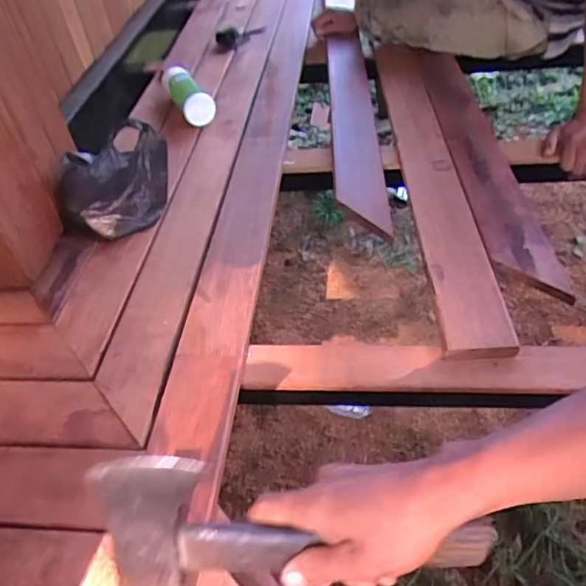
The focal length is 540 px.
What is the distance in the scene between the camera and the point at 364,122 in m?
1.42

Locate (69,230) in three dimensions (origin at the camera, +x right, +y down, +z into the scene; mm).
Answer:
(-375, -104, 910)

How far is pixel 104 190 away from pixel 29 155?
0.12m

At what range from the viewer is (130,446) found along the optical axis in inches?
24.27

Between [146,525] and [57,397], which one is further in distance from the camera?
[57,397]

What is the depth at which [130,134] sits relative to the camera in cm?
86.9

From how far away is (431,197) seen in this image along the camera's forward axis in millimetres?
872

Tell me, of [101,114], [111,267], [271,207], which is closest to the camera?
[111,267]

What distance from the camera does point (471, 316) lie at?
0.68 m

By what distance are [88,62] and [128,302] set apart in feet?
2.27

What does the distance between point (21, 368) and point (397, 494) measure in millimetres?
557

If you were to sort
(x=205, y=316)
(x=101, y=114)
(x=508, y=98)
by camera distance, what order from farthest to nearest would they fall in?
1. (x=508, y=98)
2. (x=101, y=114)
3. (x=205, y=316)

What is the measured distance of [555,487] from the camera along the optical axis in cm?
34.4

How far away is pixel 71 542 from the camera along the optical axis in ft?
1.78

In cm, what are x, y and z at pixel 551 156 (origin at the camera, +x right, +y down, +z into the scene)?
(42.6, -22.4, 89.6)

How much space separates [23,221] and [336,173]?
1.764 ft

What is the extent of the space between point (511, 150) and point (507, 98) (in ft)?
4.78

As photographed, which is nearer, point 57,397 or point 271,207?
point 57,397

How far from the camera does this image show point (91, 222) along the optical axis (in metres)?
0.89

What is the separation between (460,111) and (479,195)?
34.3 cm

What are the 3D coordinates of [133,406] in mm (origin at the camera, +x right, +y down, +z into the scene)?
(-191, 135, 651)

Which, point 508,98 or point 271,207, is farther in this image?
point 508,98

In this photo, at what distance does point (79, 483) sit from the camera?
1.914 feet
